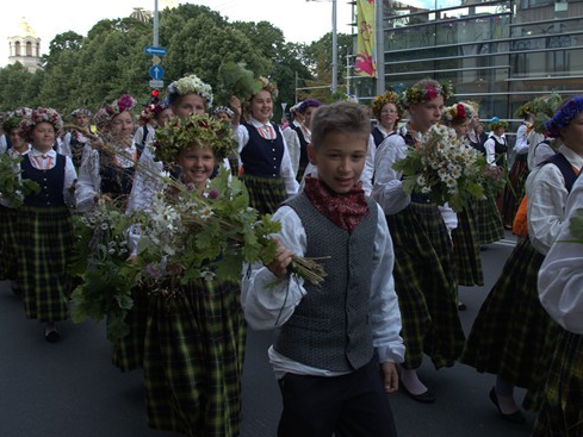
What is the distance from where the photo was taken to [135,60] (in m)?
40.4

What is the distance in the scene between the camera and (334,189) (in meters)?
2.60

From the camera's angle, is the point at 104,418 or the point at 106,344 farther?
the point at 106,344

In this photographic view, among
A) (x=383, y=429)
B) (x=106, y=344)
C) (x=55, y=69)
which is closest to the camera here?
(x=383, y=429)

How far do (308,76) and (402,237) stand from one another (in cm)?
6075

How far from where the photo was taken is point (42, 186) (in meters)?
6.60

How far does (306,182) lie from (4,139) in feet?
29.6

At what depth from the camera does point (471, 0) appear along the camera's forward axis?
832 inches

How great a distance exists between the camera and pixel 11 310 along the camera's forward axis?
24.4 feet

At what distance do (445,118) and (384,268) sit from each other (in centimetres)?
306

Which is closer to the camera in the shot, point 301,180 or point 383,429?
point 383,429

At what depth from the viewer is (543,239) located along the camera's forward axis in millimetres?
3360

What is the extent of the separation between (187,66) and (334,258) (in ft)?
128

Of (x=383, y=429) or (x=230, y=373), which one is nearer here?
(x=383, y=429)

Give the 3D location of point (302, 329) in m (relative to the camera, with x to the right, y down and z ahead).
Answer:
(0.05, 0.45, 2.52)

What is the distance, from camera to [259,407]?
445 cm

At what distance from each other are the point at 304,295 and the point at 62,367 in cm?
379

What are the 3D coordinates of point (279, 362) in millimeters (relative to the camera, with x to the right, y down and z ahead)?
(-46, 587, 2553)

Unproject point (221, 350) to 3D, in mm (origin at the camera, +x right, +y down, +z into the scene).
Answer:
(-388, 738, 3527)

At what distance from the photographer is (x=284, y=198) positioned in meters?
6.52

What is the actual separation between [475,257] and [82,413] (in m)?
4.09

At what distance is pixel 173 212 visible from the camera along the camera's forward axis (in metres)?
2.46

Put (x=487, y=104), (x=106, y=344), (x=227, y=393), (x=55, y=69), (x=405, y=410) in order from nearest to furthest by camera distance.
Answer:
(x=227, y=393)
(x=405, y=410)
(x=106, y=344)
(x=487, y=104)
(x=55, y=69)
